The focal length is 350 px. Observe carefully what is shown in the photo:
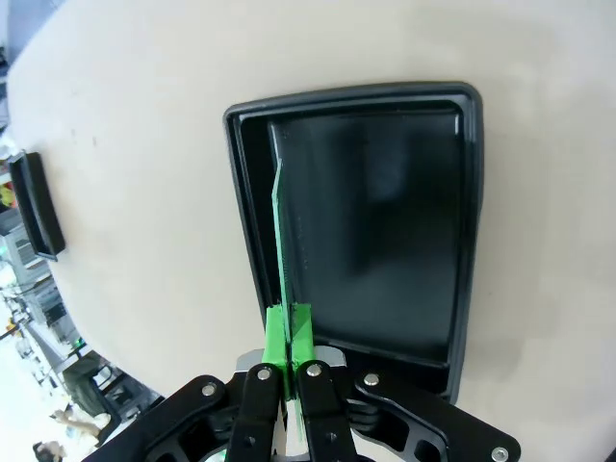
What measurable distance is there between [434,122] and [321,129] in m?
0.065

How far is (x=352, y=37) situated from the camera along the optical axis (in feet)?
0.546

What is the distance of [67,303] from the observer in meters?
0.591

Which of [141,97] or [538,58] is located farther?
[141,97]

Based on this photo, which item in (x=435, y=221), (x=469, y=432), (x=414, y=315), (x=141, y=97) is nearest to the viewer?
(x=469, y=432)

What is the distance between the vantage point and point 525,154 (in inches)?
5.84

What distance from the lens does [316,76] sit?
186 millimetres

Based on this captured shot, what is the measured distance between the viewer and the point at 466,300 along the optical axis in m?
0.165

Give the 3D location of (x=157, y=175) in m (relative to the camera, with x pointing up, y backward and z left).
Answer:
(0.056, -0.287, 0.135)

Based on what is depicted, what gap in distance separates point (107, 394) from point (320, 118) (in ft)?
10.504

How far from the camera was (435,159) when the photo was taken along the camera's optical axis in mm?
171

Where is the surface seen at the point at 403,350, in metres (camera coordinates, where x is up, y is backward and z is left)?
(-0.078, -0.229, -0.066)

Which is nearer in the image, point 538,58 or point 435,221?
point 538,58

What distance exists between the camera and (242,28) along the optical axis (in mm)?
194

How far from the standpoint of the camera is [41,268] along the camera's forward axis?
169.8 centimetres

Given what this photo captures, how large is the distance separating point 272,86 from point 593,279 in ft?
0.732

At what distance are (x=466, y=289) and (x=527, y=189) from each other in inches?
2.42

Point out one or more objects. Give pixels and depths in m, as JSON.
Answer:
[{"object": "table", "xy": [116, 144], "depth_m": 0.301}, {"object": "ESD tray", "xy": [356, 96], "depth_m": 0.152}]
